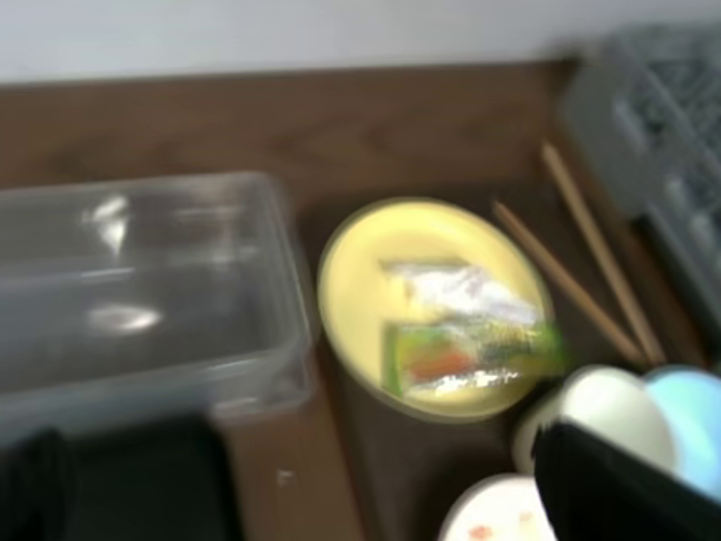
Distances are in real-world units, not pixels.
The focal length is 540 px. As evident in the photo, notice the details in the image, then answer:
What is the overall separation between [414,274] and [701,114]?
0.422 m

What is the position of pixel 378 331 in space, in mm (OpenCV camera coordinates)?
(12, 48, 435)

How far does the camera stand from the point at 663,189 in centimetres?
51.0

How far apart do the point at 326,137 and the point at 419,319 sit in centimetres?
20.4

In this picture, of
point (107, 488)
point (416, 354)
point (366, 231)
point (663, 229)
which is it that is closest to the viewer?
point (107, 488)

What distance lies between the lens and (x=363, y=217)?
0.461m

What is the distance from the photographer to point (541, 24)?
0.625 m

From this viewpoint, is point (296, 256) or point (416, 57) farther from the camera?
point (416, 57)

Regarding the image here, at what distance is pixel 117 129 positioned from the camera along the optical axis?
0.476m

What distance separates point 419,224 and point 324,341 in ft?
0.452

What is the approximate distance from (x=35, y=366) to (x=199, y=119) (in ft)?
0.882

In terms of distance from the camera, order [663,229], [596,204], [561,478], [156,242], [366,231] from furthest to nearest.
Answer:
1. [596,204]
2. [663,229]
3. [366,231]
4. [156,242]
5. [561,478]

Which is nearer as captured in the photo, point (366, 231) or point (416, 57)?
point (366, 231)

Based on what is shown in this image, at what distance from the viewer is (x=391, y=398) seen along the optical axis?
410mm

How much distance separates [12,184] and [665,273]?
1.912ft

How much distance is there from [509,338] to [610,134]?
0.838ft

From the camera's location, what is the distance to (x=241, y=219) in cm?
38.3

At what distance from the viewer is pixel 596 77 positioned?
566mm

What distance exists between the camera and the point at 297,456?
37.6 centimetres

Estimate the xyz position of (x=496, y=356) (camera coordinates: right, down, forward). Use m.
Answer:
(0.104, 0.067, 0.437)

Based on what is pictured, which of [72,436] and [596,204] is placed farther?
[596,204]

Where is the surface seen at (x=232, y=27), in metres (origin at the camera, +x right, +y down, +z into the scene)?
(-0.121, -0.230, 0.497)

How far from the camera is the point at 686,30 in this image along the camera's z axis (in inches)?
23.22
